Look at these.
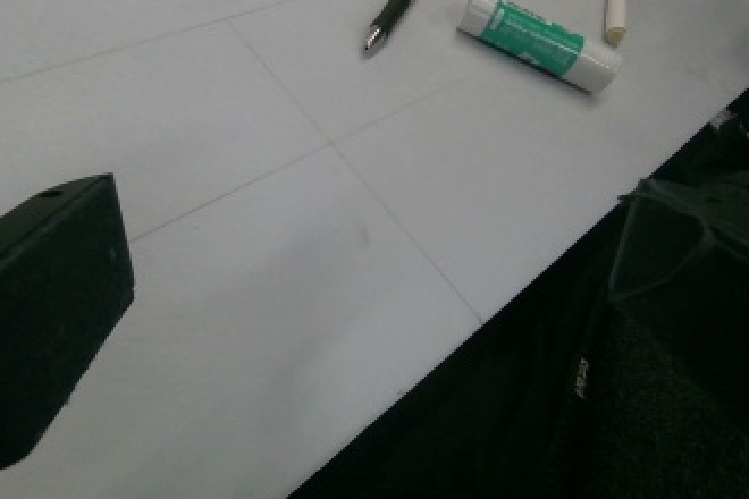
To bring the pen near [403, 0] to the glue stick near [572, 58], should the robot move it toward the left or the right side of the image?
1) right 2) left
1

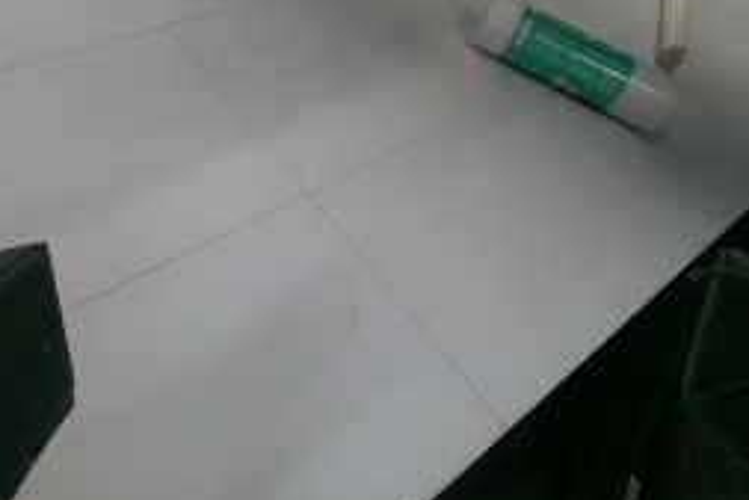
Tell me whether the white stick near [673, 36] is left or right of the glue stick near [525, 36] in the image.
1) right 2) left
1

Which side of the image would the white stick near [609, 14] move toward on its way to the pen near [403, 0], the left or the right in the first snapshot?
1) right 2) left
2

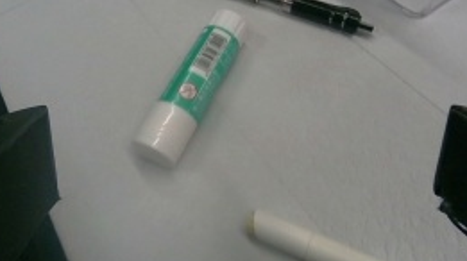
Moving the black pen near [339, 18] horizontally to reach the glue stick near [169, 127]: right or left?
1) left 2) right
1

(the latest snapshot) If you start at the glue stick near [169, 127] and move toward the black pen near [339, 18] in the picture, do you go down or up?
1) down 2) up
2

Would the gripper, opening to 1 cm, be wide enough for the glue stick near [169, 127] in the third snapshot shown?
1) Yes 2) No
2

